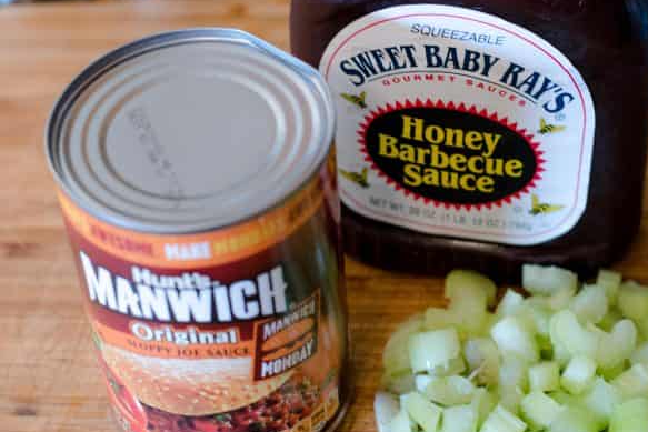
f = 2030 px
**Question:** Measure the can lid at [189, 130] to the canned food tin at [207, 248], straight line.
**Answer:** 0.039 meters

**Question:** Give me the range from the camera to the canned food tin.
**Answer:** 0.514 meters

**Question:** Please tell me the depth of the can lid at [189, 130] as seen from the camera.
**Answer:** 0.538 meters

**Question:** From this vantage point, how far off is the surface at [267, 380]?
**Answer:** 0.551 meters

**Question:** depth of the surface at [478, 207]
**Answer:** 0.615 meters

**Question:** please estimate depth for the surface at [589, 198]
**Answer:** 0.608 meters

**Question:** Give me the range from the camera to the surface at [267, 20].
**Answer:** 0.718 meters

